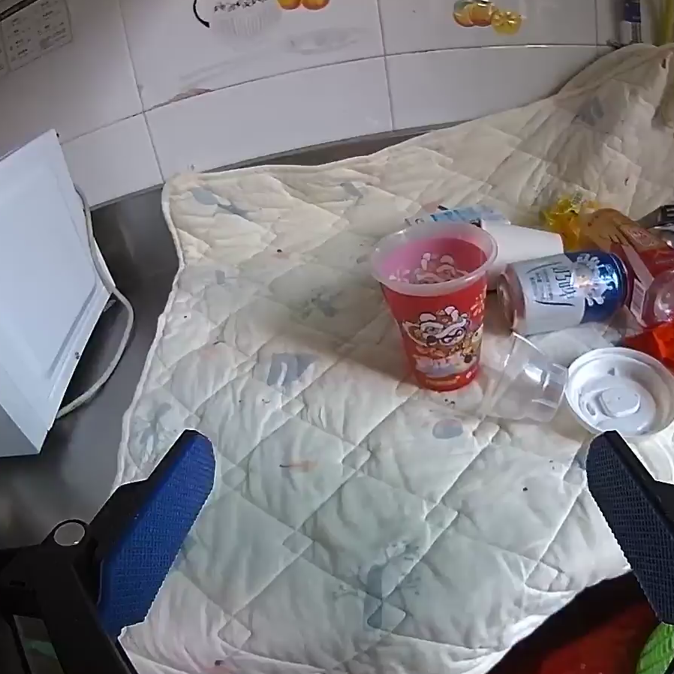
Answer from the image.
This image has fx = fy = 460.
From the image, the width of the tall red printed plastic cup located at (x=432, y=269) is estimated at 7.0 cm.
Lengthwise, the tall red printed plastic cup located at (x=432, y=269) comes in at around 12.5 cm.
